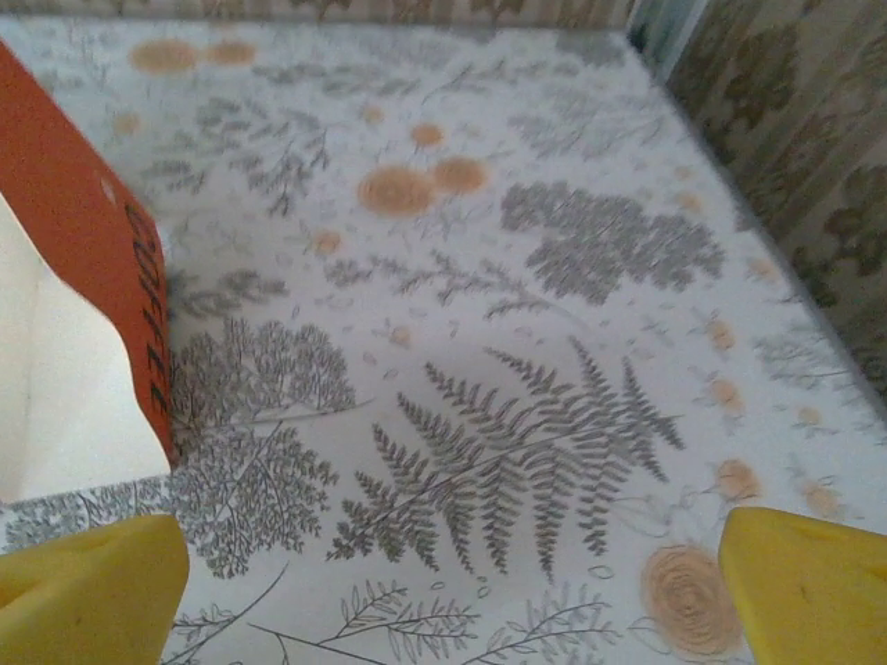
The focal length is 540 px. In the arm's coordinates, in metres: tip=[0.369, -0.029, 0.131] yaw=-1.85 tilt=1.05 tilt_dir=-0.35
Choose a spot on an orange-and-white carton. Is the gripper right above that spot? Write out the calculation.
Orange-and-white carton: pixel (83, 250)
Where the gripper would land: (410, 624)
Error right in the picture: about -0.109 m
Error up in the picture: about 0.094 m
Picture right, in the arm's axes = (cos(yaw), sin(yaw)) = (cos(-1.85), sin(-1.85)) = (-0.276, -0.961)
Picture up, in the arm's axes = (-sin(yaw), cos(yaw)) = (0.961, -0.276)
Move = error right * picture right + error up * picture up = -0.109 * (-0.276, -0.961) + 0.094 * (0.961, -0.276) = (0.120, 0.079) m
Goal = tip + move = (0.369, -0.029) + (0.120, 0.079) = (0.489, 0.050) m
Length of the move = sqrt(0.120^2 + 0.079^2) = 0.144 m
Lined up (within 0.02 m)? 0.144 >= 0.02, so no
